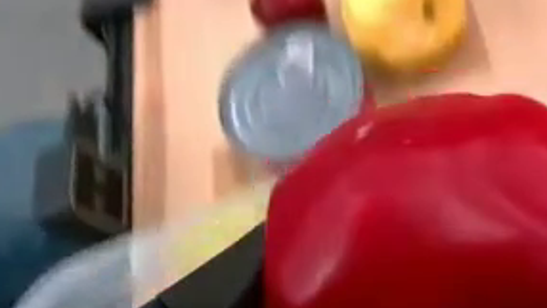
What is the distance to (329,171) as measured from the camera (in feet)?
0.26

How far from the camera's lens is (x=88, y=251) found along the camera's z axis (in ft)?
1.24

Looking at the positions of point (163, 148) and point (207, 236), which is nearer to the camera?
point (207, 236)

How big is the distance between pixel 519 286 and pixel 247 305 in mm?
33

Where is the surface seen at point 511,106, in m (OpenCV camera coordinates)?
(0.031, -0.006, 0.076)

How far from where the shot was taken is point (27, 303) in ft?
0.65

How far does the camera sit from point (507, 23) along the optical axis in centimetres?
34.5

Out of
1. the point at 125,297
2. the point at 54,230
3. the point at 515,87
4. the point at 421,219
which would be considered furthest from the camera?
the point at 54,230

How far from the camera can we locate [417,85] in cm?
35.1

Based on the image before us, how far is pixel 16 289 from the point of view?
2.316ft

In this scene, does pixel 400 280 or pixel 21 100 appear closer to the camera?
pixel 400 280

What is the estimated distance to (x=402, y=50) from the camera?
32.6 centimetres

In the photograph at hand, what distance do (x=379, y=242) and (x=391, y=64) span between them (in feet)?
0.90

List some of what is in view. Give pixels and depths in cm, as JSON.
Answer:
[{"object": "red apple", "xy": [454, 284], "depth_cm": 6.8}]

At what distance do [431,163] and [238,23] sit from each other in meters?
0.37

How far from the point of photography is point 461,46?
351 millimetres

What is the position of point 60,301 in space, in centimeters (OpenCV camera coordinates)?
(-6.2, 4.4, 19.8)

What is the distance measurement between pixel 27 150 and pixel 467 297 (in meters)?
0.71
